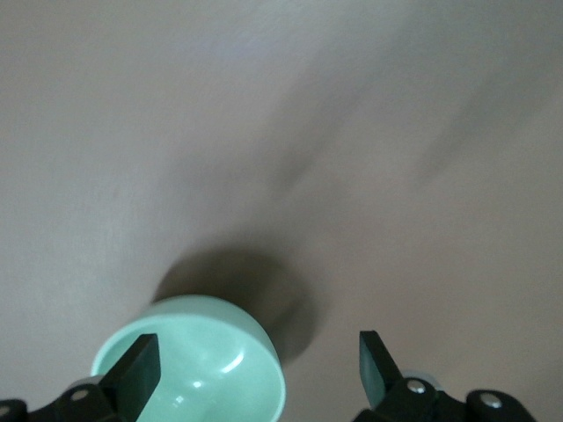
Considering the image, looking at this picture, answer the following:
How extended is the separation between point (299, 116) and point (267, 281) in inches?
4.98

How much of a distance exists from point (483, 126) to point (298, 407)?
279 mm

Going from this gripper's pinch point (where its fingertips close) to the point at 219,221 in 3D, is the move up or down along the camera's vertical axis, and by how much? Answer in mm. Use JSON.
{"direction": "up", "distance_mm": 53}

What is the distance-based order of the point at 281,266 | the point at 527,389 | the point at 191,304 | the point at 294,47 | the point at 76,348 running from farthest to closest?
the point at 527,389, the point at 76,348, the point at 281,266, the point at 191,304, the point at 294,47

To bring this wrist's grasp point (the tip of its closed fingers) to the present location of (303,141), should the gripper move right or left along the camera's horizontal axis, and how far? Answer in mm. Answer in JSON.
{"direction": "right", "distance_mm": 24}

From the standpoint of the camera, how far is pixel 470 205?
0.250 m

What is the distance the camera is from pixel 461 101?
22.4cm

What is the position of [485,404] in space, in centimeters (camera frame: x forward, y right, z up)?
(9.3, 5.6, -5.3)

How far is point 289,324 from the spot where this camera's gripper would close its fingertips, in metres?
0.122

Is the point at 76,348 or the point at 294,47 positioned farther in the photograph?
the point at 76,348

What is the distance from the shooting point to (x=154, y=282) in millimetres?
263

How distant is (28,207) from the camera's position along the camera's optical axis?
0.785 feet

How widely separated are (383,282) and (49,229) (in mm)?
254

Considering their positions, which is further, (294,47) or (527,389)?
(527,389)

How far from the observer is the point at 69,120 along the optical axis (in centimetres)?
22.0

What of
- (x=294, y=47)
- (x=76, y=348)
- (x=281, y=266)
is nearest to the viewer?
(x=294, y=47)

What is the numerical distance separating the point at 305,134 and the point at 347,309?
0.144 metres

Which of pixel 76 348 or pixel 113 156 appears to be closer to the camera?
pixel 113 156

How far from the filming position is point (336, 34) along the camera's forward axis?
8.20 inches

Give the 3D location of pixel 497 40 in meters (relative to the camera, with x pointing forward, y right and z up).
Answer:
(0.212, 0.135, 0.108)

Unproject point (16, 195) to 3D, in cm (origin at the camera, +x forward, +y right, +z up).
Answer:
(23.6, -18.8, 1.2)

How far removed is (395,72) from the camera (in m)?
0.217

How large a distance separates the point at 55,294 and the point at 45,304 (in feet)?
0.045

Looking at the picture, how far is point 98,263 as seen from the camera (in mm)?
256

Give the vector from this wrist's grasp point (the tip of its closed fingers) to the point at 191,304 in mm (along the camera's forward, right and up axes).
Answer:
(68, -52, -3)

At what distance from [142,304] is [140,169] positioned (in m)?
0.110

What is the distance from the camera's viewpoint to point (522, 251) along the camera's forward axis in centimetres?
26.5
